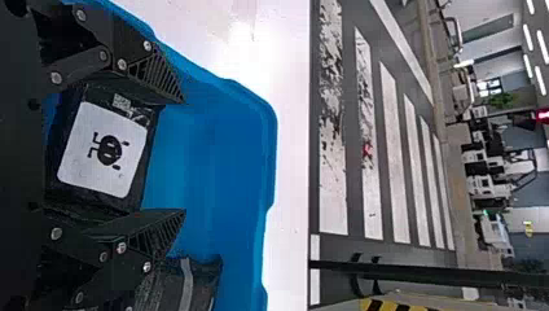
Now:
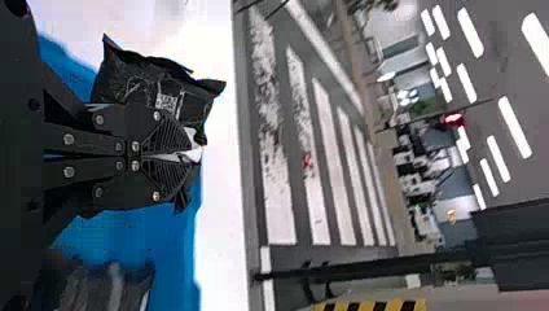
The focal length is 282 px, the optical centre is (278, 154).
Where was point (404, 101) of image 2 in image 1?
[483, 93]
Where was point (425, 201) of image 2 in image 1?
[495, 206]
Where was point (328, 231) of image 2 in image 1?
[381, 226]
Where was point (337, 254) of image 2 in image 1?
[389, 251]
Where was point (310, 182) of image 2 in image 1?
[367, 172]
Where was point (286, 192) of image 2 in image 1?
[342, 181]
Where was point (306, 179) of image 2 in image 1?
[364, 169]
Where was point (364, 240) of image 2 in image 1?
[419, 240]
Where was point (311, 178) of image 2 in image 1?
[369, 168]
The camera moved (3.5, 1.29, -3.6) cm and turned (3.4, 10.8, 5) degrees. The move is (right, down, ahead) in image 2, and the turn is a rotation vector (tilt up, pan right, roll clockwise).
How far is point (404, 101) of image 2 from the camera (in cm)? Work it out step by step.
Same point in image 1: (483, 93)
Lens distortion: small
Without the rotation = (483, 93) rotated by (-3.4, -10.8, -5) degrees = (405, 102)
Shift in x = 405 - 404 = 1 px, too small to triangulate
Depth by eye ~ 734.8 cm
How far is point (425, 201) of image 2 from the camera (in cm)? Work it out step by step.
Same point in image 1: (495, 206)
Lens distortion: small
Without the rotation = (495, 206) rotated by (-3.4, -10.8, -5) degrees = (426, 201)
Shift in x = 426 - 425 = 1 px, too small to triangulate
Depth by eye ~ 746.5 cm
